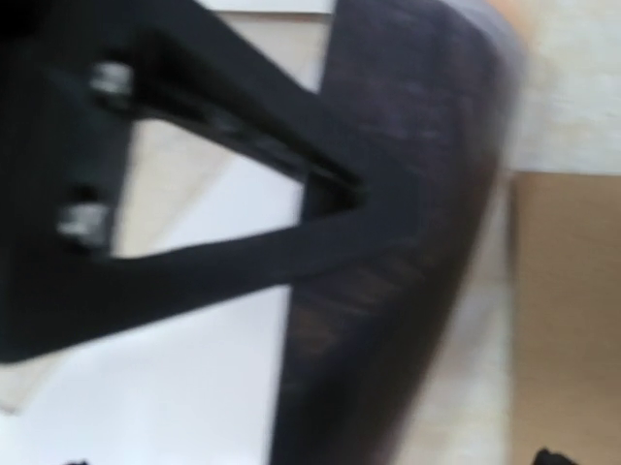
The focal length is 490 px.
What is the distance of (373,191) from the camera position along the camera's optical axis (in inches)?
3.68

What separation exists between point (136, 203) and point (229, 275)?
0.26 m

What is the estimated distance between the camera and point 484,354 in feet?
0.80

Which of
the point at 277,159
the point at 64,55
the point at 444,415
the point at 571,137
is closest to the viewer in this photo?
the point at 64,55

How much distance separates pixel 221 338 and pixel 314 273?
199 mm

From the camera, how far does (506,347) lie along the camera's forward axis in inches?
9.51

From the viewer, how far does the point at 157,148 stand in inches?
12.81

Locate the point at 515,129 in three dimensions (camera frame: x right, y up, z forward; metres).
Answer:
(0.126, 0.062, 0.281)

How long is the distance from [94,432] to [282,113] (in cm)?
25.7

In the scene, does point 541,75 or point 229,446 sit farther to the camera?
point 541,75

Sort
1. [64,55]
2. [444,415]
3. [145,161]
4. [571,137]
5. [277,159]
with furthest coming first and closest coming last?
[145,161]
[571,137]
[444,415]
[277,159]
[64,55]

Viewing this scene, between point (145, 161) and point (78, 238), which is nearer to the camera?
point (78, 238)

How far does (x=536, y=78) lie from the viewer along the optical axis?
0.29 m

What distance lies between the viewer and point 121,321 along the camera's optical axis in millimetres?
66

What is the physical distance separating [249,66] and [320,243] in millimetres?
33

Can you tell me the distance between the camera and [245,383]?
0.854 ft

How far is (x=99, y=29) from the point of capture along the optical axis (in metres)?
0.07

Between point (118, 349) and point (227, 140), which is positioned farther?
point (118, 349)

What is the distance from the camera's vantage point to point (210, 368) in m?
0.27

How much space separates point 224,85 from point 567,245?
0.769 ft

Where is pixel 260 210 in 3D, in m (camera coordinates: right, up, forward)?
(-0.027, 0.013, 0.294)

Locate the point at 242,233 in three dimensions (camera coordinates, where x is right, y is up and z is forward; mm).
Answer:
(-38, -1, 291)

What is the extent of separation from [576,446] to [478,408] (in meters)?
0.05
